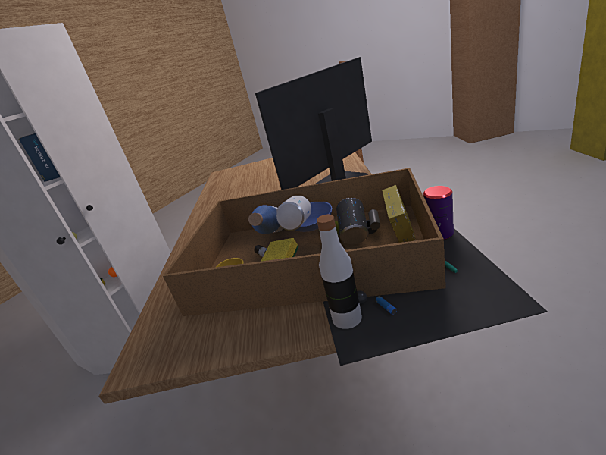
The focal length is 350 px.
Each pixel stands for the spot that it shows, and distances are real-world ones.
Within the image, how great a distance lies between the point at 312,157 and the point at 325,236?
670mm

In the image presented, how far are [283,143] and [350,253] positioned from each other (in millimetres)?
546

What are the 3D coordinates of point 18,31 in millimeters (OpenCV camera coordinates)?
(-1106, -761, 1375)

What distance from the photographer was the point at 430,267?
2.325 ft

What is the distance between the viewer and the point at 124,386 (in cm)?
69.4

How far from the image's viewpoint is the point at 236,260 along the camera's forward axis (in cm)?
97.8

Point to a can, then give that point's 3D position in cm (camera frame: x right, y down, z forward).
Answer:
(351,221), at (12.4, -1.6, 89.6)

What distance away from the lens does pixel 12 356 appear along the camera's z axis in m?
2.009

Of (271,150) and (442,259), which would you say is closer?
(442,259)

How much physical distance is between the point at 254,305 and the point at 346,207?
0.347 meters

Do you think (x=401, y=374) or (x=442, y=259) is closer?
(x=442, y=259)

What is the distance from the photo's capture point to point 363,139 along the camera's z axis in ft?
4.672

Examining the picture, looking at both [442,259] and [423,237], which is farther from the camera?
[423,237]

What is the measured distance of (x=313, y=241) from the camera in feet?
3.320

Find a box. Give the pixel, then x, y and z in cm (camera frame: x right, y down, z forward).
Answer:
(398, 215), at (22.4, -2.8, 83.3)

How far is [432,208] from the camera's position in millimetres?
846

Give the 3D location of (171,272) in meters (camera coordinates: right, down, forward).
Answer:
(-0.303, 0.104, 0.815)

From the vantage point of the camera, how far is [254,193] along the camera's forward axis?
4.844 feet

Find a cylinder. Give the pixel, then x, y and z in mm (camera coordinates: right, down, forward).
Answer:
[374,219], at (193, -21, 952)

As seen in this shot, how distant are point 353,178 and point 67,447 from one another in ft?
4.996
